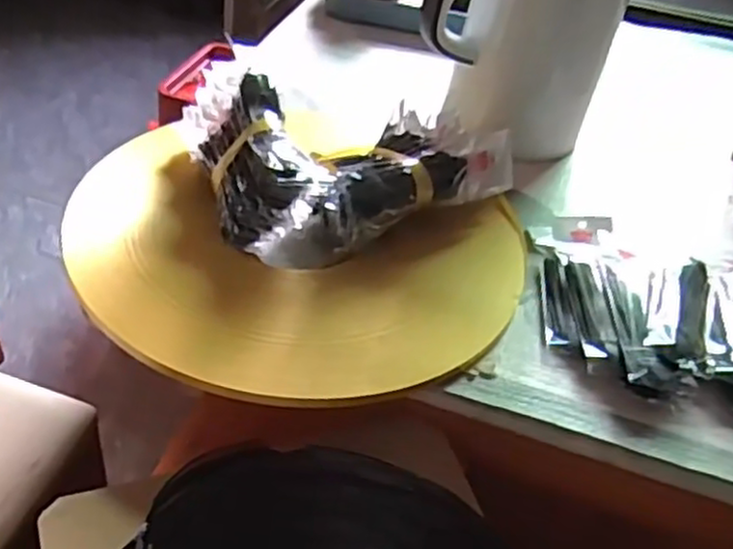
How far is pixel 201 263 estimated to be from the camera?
1.881 ft

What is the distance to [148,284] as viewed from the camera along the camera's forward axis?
54.5 cm

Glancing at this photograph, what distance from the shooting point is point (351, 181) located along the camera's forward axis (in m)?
0.571

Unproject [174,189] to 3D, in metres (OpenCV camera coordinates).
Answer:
(-0.172, -0.076, 0.640)

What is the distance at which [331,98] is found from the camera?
844 mm

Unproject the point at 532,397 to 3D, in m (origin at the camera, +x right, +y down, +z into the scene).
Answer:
(0.118, 0.089, 0.529)

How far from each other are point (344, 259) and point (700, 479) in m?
0.301

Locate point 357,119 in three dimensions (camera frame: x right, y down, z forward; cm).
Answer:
(-1.3, -17.1, 82.9)

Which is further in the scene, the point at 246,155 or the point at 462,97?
the point at 462,97

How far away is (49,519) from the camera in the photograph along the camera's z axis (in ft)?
1.457

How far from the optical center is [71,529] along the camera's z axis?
44.5 cm

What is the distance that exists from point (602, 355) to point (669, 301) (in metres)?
0.076

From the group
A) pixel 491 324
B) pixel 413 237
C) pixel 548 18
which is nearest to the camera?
pixel 491 324

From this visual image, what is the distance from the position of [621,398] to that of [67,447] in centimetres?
48.5

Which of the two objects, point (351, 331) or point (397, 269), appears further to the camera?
point (397, 269)

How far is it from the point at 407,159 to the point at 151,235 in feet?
0.729

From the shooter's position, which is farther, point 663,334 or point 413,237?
point 413,237

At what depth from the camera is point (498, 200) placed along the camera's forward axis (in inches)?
27.16

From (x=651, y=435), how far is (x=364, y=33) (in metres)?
0.654

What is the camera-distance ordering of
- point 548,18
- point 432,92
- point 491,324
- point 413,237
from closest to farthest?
point 491,324, point 413,237, point 548,18, point 432,92

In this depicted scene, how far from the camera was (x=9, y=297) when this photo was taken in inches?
50.19

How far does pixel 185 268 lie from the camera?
566 millimetres

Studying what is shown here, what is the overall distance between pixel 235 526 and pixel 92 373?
825mm
